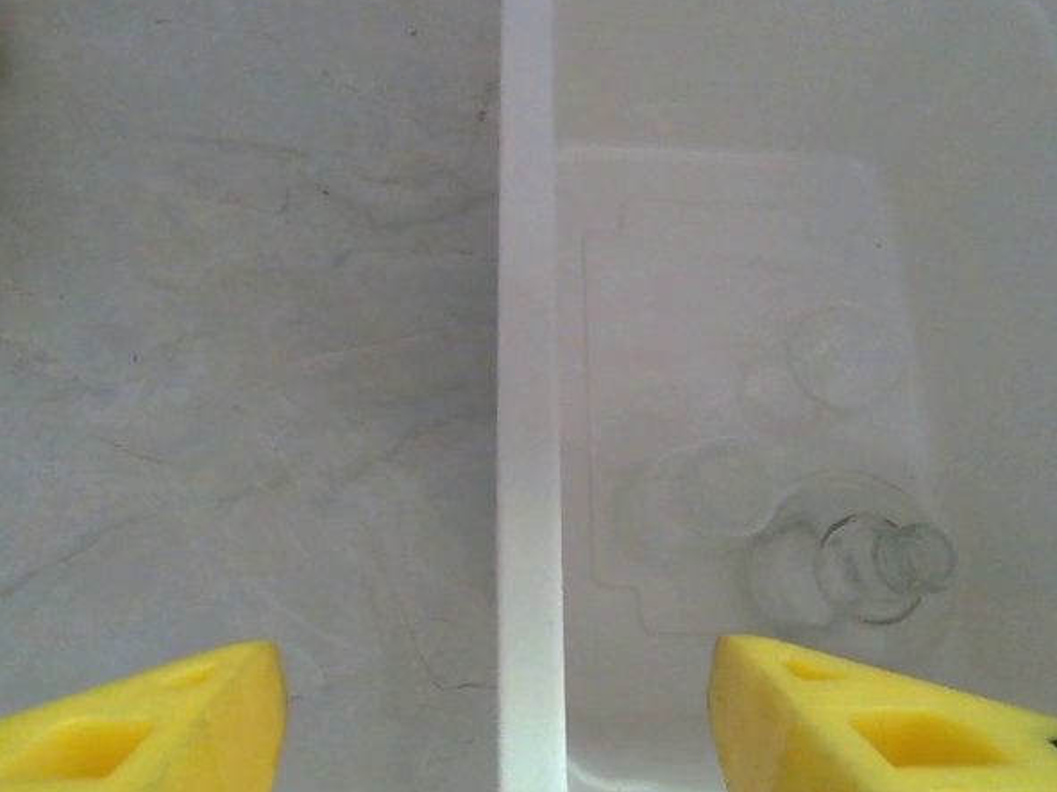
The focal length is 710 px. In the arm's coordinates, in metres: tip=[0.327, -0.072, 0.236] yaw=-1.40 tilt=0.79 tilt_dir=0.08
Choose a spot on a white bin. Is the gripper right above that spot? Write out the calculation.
White bin: pixel (741, 156)
Spot straight below the gripper: (451, 657)
Error right in the picture ≈ 0.150 m
Error up in the picture ≈ 0.247 m
Picture right, in the arm's axes = (cos(yaw), sin(yaw)) = (cos(-1.40), sin(-1.40)) = (0.170, -0.985)
Picture up, in the arm's axes = (-sin(yaw), cos(yaw)) = (0.985, 0.170)
Move = error right × picture right + error up × picture up = 0.150 × (0.170, -0.985) + 0.247 × (0.985, 0.170) = (0.269, -0.106) m
Target = tip + move = (0.327, -0.072) + (0.269, -0.106) = (0.596, -0.178) m
Length of the move = √(0.269² + (-0.106)²) = 0.289 m
Lined up (within 0.02 m)? 0.289 ≥ 0.02, so no
